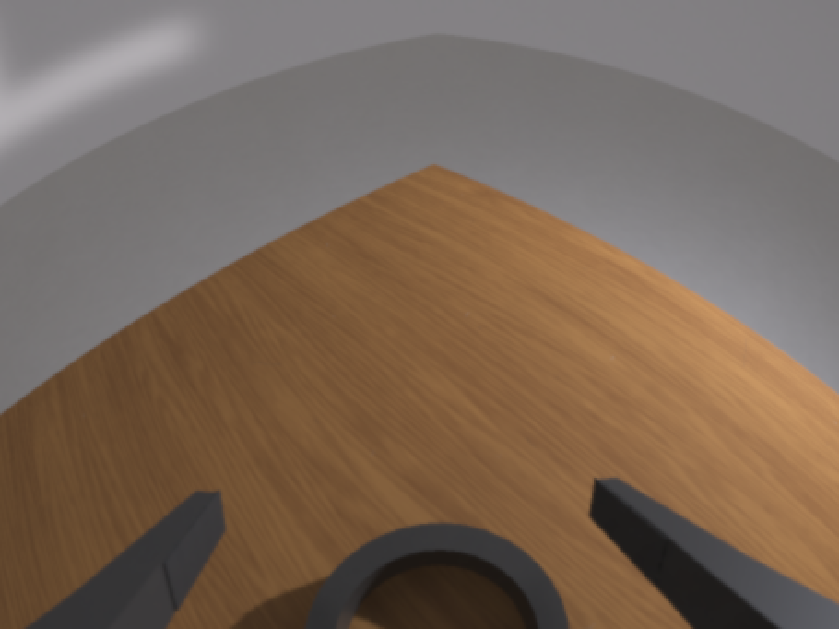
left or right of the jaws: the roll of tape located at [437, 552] Right
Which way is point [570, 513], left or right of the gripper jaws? Right
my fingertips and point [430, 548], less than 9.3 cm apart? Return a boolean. True
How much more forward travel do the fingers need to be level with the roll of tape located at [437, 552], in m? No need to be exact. 0.04 m
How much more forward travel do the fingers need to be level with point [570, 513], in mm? 67 mm
